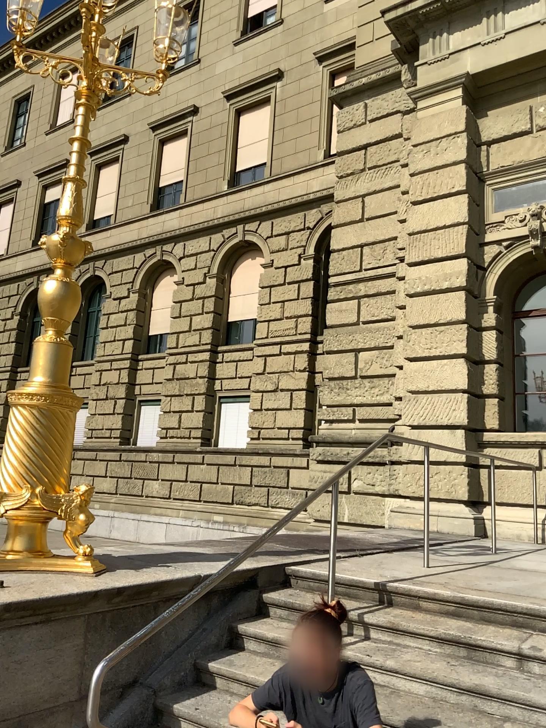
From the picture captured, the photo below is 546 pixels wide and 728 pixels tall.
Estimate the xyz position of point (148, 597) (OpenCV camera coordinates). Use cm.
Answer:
(-70, 137, 344)

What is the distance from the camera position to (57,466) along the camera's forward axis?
11.4ft

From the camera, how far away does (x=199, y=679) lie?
3.46 meters

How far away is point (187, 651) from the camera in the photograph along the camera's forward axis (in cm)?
349

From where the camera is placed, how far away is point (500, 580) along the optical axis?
4.10m

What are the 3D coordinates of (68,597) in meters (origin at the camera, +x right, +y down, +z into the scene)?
(-0.99, 1.17, 2.94)

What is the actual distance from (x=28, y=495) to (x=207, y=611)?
4.39 feet

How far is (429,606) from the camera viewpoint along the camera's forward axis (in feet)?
12.2

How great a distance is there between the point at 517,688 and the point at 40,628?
2.27 meters

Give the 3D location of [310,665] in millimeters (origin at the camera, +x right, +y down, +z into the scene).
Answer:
(144, 1169, 2291)

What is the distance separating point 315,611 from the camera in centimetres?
227

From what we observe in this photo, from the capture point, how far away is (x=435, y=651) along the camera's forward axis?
3.24 m

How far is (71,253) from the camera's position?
3.66 metres

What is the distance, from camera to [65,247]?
3.67 metres
